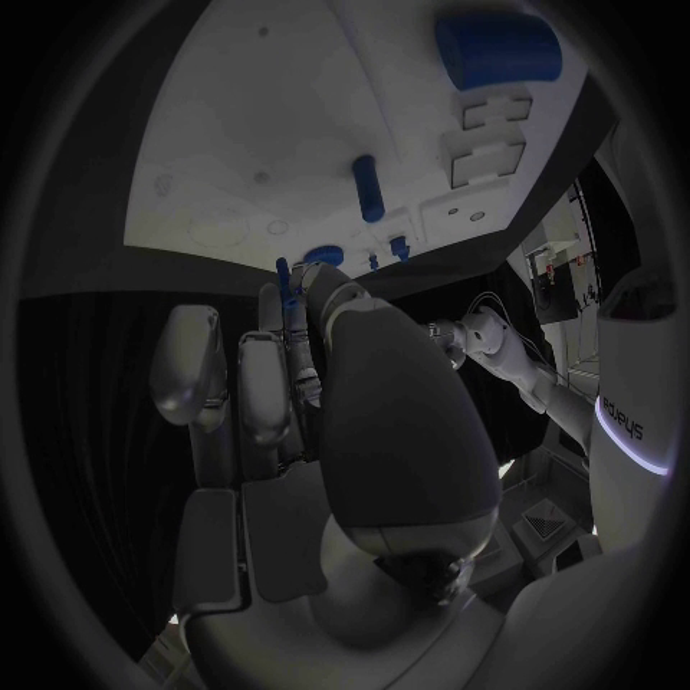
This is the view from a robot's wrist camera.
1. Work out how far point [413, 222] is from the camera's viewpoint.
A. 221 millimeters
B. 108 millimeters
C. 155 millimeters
A
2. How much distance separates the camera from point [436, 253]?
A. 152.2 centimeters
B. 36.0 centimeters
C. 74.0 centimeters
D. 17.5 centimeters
B
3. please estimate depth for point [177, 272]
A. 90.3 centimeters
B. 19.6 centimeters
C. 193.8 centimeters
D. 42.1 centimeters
B
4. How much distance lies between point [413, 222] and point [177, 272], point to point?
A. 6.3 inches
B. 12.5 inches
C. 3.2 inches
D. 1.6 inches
B
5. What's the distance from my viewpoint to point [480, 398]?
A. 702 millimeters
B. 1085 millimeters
B
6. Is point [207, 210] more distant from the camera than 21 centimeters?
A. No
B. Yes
A
